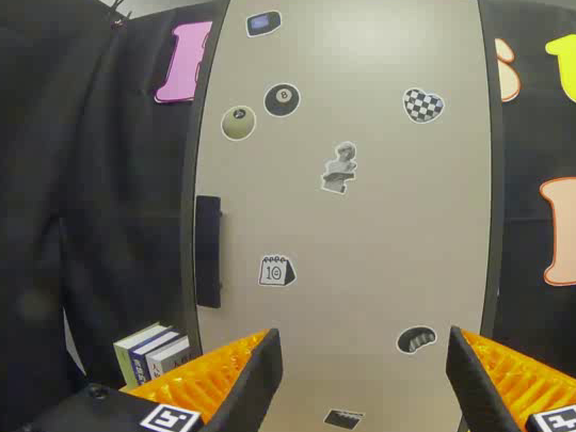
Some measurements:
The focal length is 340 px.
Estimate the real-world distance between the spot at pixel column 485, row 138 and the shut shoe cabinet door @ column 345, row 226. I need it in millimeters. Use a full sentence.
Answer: The distance from the spot at pixel column 485, row 138 to the shut shoe cabinet door @ column 345, row 226 is 201 mm.
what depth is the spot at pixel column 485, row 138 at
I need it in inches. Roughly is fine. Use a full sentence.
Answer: The estimated depth of the spot at pixel column 485, row 138 from the camera is 13 in.
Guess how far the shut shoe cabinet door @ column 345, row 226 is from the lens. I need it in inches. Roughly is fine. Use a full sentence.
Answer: The shut shoe cabinet door @ column 345, row 226 has a depth from the camera of 15 in.
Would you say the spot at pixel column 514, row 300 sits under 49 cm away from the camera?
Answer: no
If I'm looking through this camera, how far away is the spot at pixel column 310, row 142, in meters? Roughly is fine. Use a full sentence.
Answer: The range from the camera to the spot at pixel column 310, row 142 is 0.38 m.
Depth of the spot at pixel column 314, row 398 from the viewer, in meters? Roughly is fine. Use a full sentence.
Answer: Relative to the camera, the spot at pixel column 314, row 398 sits at a depth of 0.41 m.
